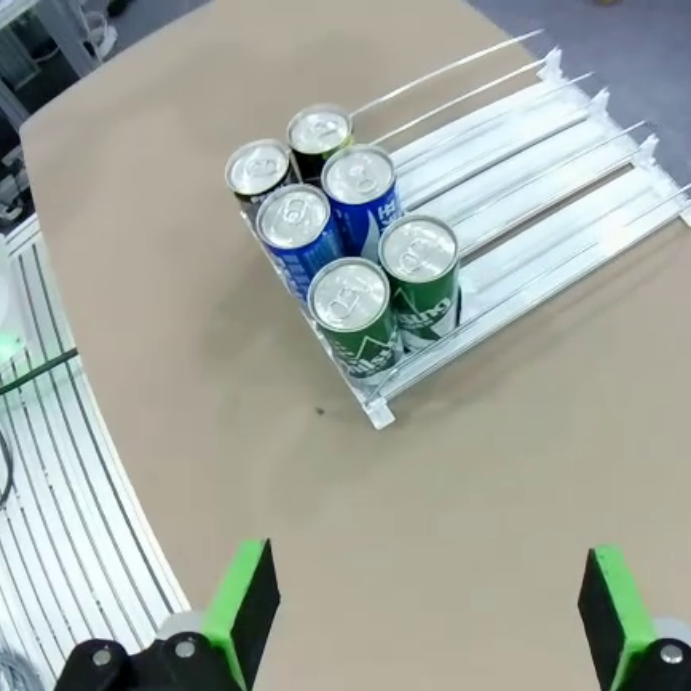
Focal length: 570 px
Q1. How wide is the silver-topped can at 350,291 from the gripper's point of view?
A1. 4.5 centimetres.

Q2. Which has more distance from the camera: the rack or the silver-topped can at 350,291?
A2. The rack.

